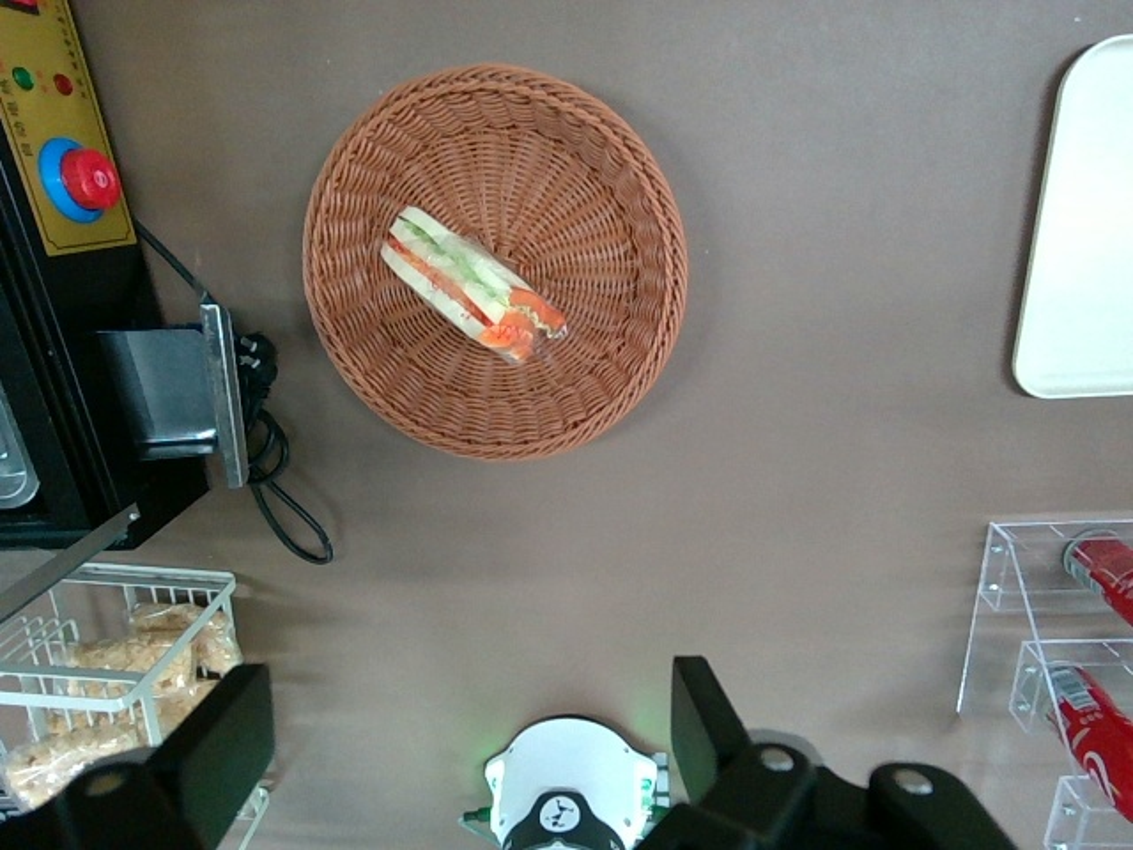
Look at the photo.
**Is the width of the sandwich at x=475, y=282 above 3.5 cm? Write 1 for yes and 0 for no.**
1

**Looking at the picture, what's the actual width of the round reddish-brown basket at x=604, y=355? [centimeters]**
29.1 cm

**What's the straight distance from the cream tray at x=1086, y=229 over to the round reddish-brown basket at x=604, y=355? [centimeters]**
38.5 cm

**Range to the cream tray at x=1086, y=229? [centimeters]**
52.8 cm

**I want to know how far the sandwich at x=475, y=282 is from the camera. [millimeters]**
464 mm

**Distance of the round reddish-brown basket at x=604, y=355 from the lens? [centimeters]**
57.1 cm

